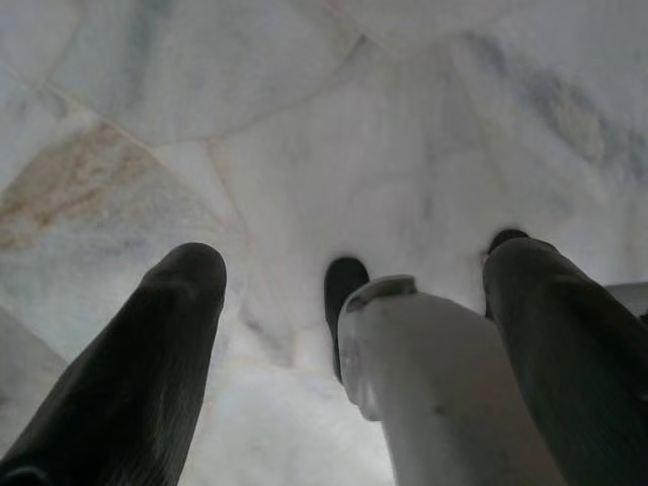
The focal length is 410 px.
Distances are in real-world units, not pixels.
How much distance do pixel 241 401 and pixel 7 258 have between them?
400mm

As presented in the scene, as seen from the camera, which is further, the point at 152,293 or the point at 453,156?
the point at 453,156

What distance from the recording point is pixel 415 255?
1.976ft

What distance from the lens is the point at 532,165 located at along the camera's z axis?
1.957 ft

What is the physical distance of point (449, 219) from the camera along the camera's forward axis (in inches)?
23.60

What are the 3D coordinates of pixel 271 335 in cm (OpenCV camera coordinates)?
(-8.2, 13.5, 60.5)

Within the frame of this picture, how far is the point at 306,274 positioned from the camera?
0.599m

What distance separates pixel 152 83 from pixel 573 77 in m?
0.598

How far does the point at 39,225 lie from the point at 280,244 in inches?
13.82

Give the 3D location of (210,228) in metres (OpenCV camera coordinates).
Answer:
(-0.170, -0.021, 0.595)

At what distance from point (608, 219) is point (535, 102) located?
0.203 metres

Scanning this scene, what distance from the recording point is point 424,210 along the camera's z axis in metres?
0.598

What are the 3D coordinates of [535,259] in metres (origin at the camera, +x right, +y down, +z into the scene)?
(0.044, 0.004, 0.088)

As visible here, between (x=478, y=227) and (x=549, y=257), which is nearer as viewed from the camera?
(x=549, y=257)

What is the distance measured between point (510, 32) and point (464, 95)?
109 mm

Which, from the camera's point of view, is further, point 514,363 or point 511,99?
point 511,99

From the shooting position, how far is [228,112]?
1.907ft

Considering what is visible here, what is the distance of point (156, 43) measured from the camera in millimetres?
571

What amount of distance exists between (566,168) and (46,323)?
0.798 metres

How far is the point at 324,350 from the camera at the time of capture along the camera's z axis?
60.9 cm

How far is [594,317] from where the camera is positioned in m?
0.068
